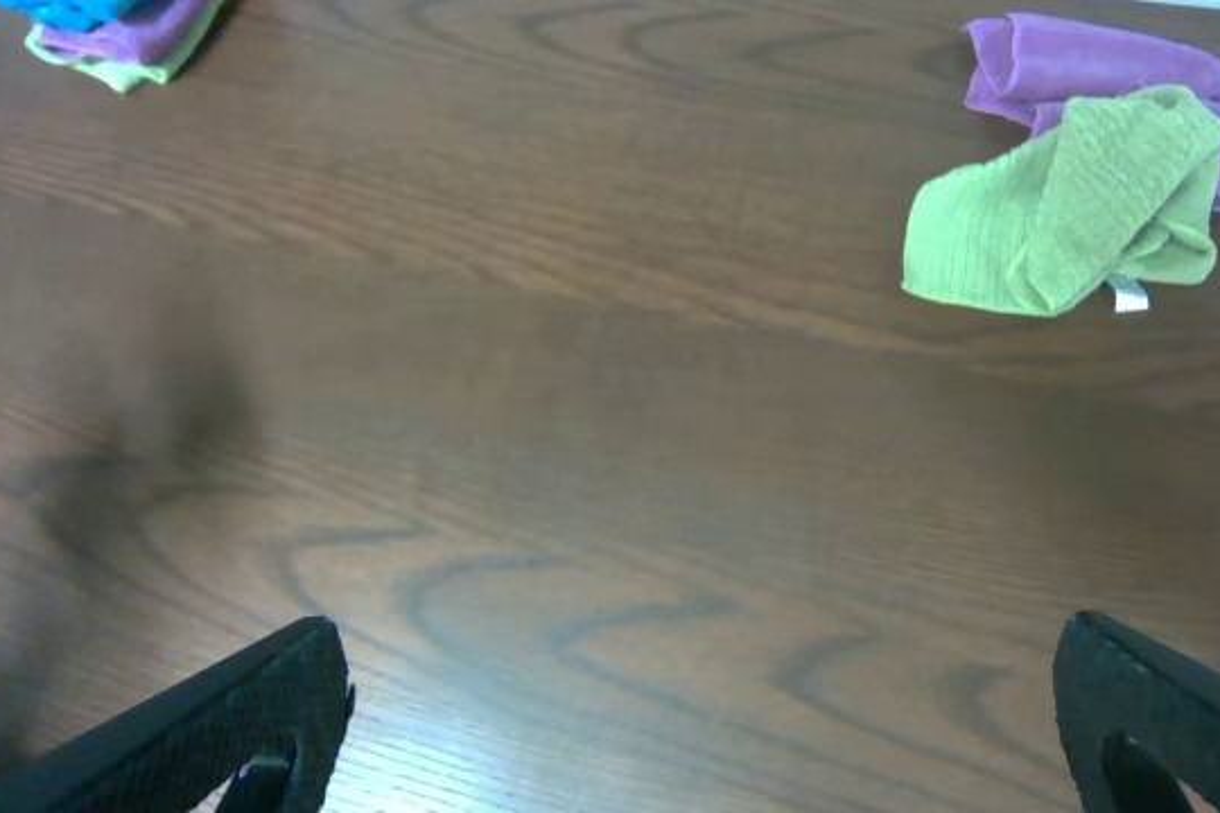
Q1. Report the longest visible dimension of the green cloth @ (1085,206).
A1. 194 mm.

